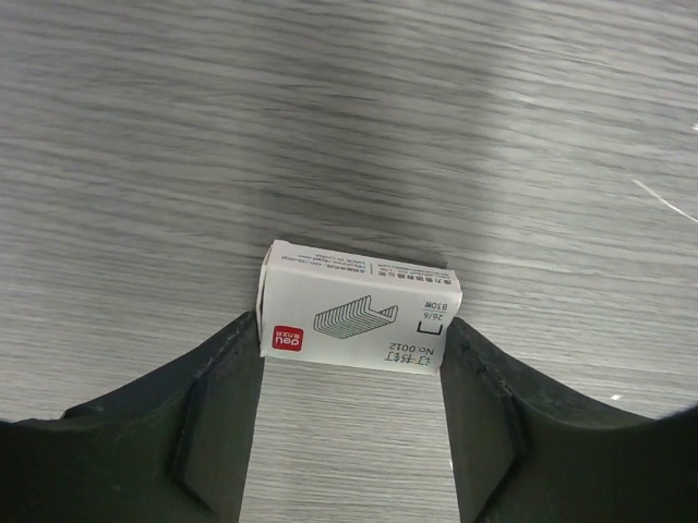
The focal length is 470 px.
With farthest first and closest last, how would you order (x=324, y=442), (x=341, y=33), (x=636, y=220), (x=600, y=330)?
(x=324, y=442)
(x=600, y=330)
(x=636, y=220)
(x=341, y=33)

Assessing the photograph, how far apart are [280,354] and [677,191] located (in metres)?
0.123

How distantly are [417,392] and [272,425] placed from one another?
0.057 meters

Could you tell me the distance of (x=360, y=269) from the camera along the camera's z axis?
131 millimetres

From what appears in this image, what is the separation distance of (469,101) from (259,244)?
7.0cm

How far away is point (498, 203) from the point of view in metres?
0.134

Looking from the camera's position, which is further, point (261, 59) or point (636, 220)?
point (636, 220)

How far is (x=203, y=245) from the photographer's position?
5.51 inches

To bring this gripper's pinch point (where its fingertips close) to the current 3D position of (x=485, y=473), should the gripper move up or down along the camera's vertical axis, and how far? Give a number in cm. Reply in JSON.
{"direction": "down", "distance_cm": 2.2}

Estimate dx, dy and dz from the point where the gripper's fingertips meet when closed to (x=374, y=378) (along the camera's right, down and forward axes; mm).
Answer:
(9, 23, 20)

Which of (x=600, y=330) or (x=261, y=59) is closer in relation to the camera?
(x=261, y=59)

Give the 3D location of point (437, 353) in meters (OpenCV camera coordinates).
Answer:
(0.026, 0.027, 0.138)

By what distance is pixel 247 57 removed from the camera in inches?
4.46

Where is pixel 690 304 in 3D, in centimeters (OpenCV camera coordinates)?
(11.4, 1.4, 15.3)

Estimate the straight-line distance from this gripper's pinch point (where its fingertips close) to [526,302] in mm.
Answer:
58

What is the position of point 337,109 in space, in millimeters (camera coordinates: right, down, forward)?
(-3, -39, 120)

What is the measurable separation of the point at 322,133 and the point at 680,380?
0.160 metres

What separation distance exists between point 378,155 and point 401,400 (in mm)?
95

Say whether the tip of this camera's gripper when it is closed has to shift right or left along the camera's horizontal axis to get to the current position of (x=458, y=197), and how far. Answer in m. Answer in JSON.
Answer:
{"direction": "right", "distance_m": 0.031}

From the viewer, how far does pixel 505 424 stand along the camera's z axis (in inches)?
3.05

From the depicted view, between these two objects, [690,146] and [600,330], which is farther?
[600,330]

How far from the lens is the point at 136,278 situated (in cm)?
14.6

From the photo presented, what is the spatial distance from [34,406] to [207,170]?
0.120 m

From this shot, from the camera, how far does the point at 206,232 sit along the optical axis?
13.8 centimetres

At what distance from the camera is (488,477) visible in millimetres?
88

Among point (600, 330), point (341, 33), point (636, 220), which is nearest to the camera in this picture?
point (341, 33)

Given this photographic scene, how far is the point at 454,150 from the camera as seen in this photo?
0.126m
